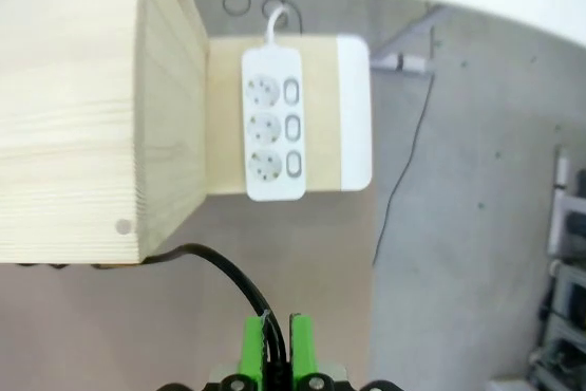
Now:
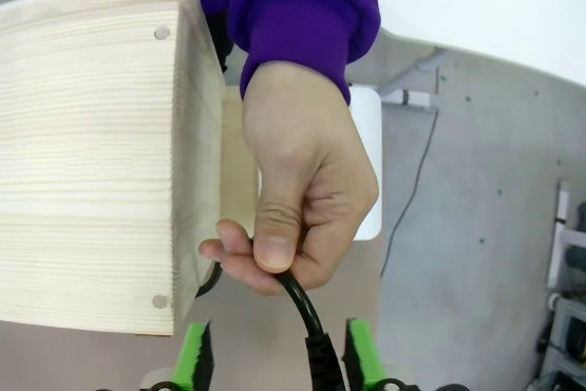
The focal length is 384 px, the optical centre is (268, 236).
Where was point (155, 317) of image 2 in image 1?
[119, 244]
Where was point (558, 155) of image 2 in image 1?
[556, 121]
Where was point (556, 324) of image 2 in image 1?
[558, 291]
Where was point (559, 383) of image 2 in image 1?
[562, 350]
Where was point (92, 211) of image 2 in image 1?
[58, 138]
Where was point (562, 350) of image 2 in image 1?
[564, 317]
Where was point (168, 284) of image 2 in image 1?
[131, 207]
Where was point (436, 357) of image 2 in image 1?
[437, 324]
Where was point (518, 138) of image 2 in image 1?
[516, 103]
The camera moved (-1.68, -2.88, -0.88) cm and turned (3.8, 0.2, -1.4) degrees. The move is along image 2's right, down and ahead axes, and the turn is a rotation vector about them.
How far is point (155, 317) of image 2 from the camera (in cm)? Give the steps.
In image 1: (119, 244)
Lens distortion: too large to triangulate
Depth ≈ 19.7 cm
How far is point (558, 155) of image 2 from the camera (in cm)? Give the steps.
In image 1: (556, 121)
Lens distortion: too large to triangulate
Depth ≈ 145.1 cm
